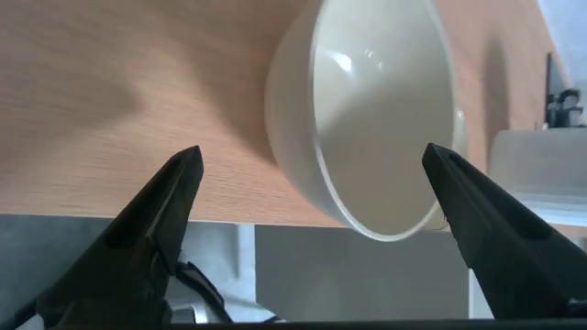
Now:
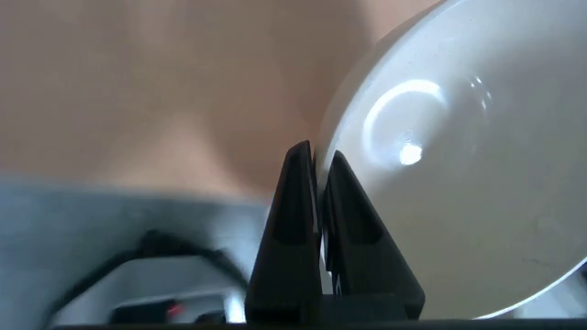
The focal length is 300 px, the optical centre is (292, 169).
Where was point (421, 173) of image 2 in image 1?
[363, 202]
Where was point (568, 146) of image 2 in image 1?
hidden
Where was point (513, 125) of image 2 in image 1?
hidden
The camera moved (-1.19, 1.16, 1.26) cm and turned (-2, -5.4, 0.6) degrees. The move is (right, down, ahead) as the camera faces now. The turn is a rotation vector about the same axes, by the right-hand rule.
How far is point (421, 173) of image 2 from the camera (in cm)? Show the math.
In image 1: (363, 202)
Lens distortion: small
Corrected for the turn = (363, 202) rotated by (2, 5.4, -0.6) degrees = (394, 191)
Disparity in x = 394 − 421 = -27 px
Pixels from centre = 394 − 292 = 102 px
Depth = (focal length × move right − pixels from centre × move ahead) / disparity = (300 × (-1.19) − 102 × 1.26) / (-27) = (-357 − 128.52) / (-27) = -485.52 / (-27) = 18.0 cm
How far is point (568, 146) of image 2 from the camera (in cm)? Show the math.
In image 1: hidden, so can't triangulate
Depth ≈ 14.7 cm
